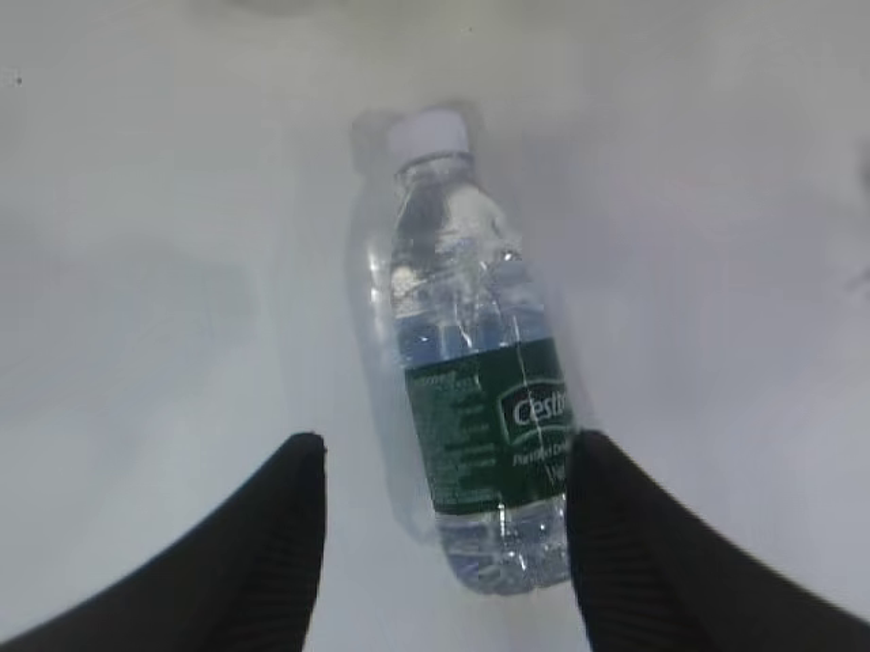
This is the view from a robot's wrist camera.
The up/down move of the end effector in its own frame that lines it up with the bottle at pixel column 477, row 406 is 0.043 m down.
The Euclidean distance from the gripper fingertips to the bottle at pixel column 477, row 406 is 0.111 m.
